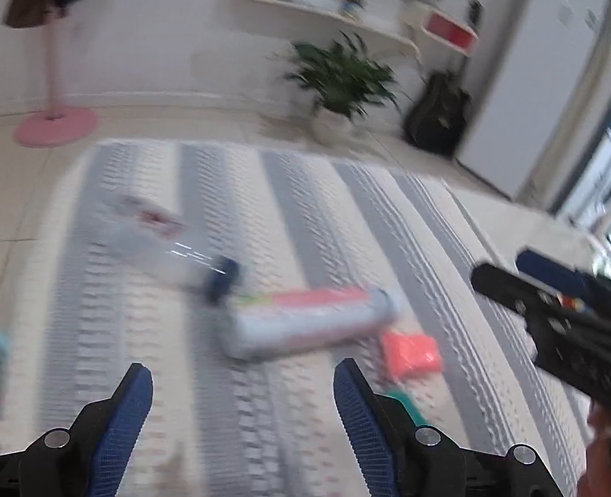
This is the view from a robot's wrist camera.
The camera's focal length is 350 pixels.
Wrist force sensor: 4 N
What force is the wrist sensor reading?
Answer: 4 N
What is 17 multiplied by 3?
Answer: 17 multiplied by 3 is 51.
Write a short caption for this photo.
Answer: A robot gripper reaches over a striped cloth scattered with small household items.
The striped rug located at (302,198) and the long pink-and-white tube located at (308,321): distance? Report lengths in inches. Number only.
Answer: 9.2
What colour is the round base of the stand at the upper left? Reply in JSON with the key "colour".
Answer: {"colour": "pink"}
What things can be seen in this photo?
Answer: A striped cloth with a clear bottle, a cylindrical container and a small block on it, a potted plant, a guitar-shaped case, a round-based stand and parts of black grippers.
